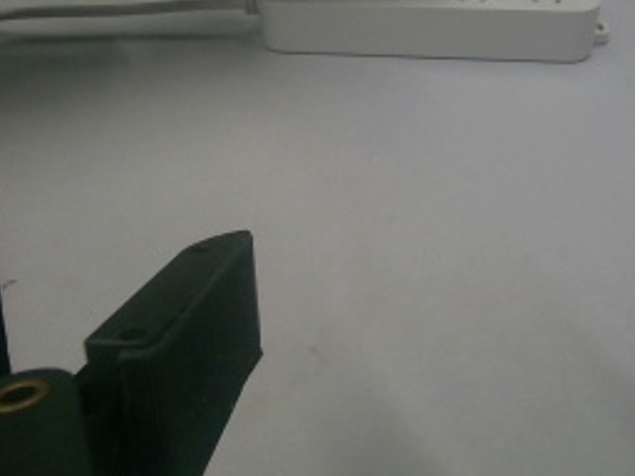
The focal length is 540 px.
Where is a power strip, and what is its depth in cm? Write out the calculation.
Location: (341, 11)
Edges: (258, 10), (596, 15)
Size in the image = √((596 − 258)² + (15 − 10)²) = 338 px
Actual size ≈ 19.3 cm
Distance = focal length × actual size / size in the image = 540 × 19.3 / 338 = 30.8 cm
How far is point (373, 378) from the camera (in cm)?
17.1
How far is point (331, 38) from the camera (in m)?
0.321
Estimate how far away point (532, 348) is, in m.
0.178
